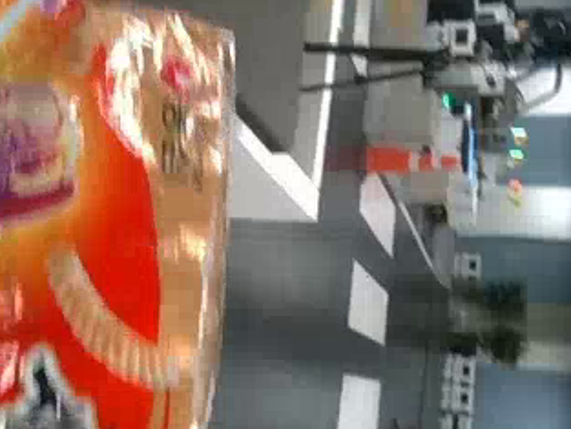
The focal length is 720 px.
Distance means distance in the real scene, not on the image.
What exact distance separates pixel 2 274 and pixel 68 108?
4.9cm

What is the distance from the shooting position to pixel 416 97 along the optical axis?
589.5 centimetres

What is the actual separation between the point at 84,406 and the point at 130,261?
39mm

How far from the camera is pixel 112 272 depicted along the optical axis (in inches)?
7.25

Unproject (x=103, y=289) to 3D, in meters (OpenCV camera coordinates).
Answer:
(-0.047, 0.019, 0.182)

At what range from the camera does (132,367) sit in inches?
7.24

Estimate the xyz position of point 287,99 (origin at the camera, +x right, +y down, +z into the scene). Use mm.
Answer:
(0, -228, 1437)

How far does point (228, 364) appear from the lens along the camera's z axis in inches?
139.82

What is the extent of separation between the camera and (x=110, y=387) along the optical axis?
0.593 feet

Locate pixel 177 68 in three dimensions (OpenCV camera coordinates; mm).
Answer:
(-33, -44, 215)

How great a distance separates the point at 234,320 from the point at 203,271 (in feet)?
11.275

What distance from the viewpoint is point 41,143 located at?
0.182 metres

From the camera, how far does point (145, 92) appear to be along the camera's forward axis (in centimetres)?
20.4

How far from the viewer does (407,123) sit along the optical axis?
19.410ft

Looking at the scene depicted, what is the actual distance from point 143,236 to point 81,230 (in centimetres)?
1.7

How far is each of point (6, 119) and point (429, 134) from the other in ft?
19.153

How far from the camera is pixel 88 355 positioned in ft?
0.586
